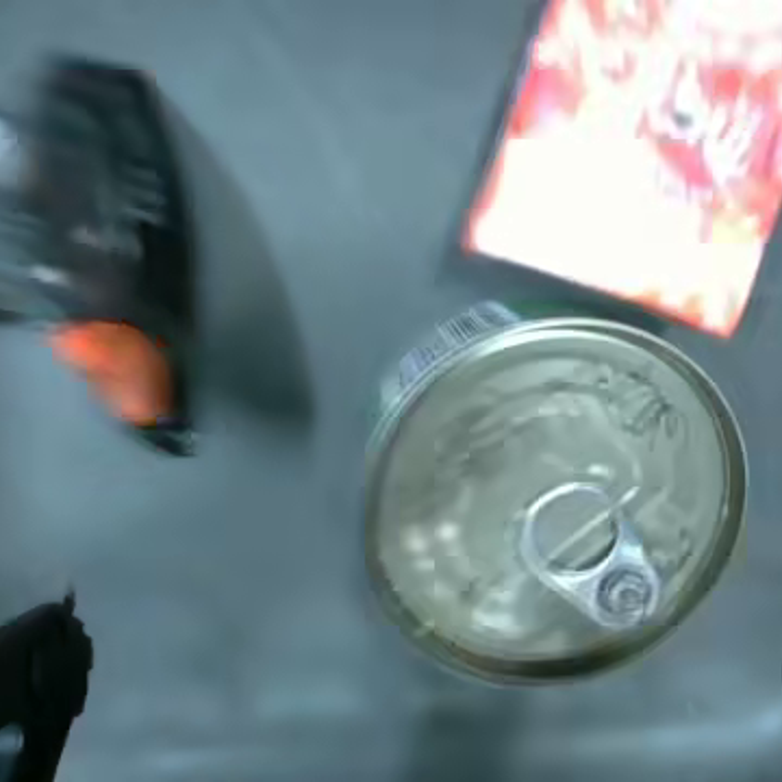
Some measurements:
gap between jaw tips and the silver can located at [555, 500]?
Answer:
Approximately 0.050 m.
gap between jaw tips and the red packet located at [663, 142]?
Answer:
Approximately 0.090 m.
